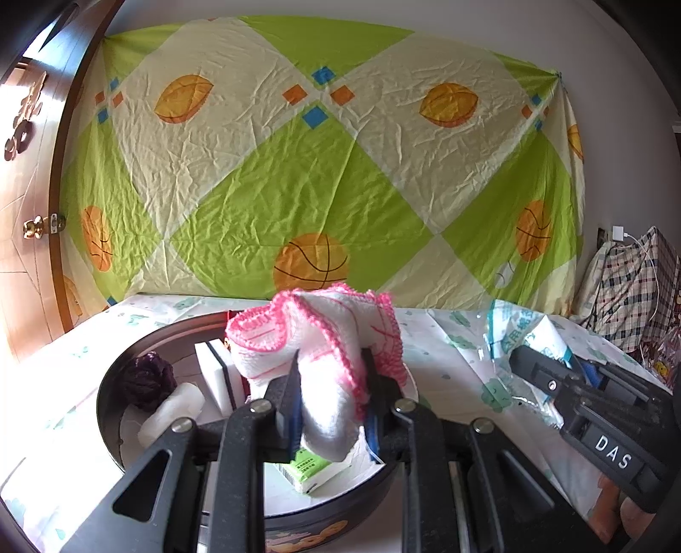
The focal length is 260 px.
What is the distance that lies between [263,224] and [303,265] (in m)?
0.110

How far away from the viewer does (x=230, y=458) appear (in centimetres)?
5.3

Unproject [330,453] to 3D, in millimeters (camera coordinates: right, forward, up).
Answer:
(-1, 89, -65)

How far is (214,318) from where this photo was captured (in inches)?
11.50

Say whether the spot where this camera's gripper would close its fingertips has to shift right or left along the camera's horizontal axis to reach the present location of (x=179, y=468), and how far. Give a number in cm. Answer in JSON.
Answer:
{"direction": "left", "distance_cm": 3.9}

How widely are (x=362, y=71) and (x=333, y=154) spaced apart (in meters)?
0.202

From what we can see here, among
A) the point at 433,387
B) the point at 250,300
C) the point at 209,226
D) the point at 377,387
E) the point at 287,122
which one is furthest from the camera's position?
the point at 250,300

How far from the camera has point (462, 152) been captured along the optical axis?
1.430 ft

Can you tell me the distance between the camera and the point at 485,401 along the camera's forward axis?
25.4 centimetres

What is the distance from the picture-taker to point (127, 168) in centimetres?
40.1

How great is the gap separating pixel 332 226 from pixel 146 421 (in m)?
0.421

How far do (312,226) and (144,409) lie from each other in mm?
400

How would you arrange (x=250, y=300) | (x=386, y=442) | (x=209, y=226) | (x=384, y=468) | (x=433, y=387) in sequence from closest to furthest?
(x=386, y=442) < (x=384, y=468) < (x=433, y=387) < (x=209, y=226) < (x=250, y=300)

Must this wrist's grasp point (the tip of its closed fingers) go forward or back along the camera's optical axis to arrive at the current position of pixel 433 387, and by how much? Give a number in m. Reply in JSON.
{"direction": "forward", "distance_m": 0.160}

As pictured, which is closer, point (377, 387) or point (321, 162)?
point (377, 387)

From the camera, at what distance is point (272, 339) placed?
4.31 inches

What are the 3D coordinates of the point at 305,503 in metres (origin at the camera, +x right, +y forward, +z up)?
(-0.019, 0.136, -0.148)

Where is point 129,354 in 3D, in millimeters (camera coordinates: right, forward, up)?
(-198, 190, -61)

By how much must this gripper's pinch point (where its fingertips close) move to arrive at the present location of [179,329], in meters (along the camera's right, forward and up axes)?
(-0.178, 0.133, -0.010)

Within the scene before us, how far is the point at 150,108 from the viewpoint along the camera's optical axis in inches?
14.29

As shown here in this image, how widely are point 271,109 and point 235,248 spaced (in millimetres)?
283

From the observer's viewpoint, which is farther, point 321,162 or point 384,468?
point 321,162

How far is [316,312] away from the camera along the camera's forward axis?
105 mm

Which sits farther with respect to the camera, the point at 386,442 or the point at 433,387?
the point at 433,387

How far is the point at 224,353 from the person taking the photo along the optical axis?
220 mm

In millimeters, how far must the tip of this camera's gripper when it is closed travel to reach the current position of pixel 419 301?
471

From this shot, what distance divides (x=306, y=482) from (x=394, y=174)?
1.583 feet
